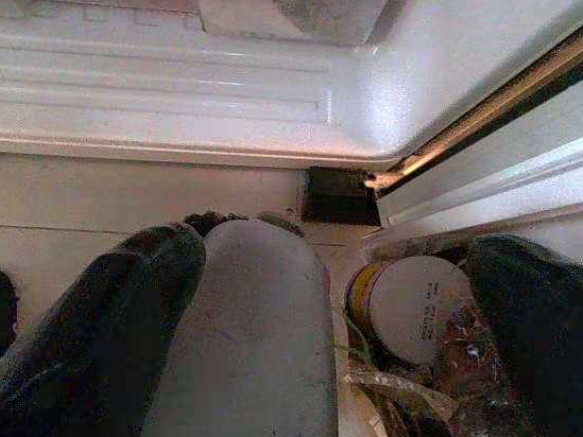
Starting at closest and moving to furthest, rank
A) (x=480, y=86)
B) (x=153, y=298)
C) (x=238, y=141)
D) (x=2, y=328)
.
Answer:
(x=153, y=298) < (x=480, y=86) < (x=238, y=141) < (x=2, y=328)

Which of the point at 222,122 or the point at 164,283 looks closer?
the point at 164,283

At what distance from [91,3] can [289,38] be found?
182 mm

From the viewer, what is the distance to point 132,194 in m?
0.524

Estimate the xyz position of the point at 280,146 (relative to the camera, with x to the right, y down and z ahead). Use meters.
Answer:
(-0.009, -0.063, 0.379)

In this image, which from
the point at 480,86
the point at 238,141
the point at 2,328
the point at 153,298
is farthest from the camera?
the point at 2,328

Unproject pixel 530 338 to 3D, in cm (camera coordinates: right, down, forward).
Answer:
(4.5, 2.2, 8.0)

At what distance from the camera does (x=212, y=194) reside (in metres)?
0.525

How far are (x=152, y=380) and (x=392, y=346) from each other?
266mm

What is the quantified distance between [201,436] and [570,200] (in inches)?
5.72

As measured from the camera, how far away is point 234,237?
0.149m

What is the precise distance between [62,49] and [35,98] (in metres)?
0.051

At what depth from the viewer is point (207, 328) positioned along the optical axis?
109mm

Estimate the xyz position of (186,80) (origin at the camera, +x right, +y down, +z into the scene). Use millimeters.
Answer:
(-98, -129, 396)

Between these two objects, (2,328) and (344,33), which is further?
(2,328)

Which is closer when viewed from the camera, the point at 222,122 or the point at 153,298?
the point at 153,298

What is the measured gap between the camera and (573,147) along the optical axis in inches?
6.09

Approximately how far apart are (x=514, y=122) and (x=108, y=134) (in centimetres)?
32.8

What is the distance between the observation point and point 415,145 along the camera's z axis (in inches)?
13.25

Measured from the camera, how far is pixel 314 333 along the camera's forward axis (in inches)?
4.76

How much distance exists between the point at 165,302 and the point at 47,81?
1.269 feet

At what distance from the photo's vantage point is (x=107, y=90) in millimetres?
391

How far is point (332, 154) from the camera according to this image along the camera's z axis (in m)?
0.387
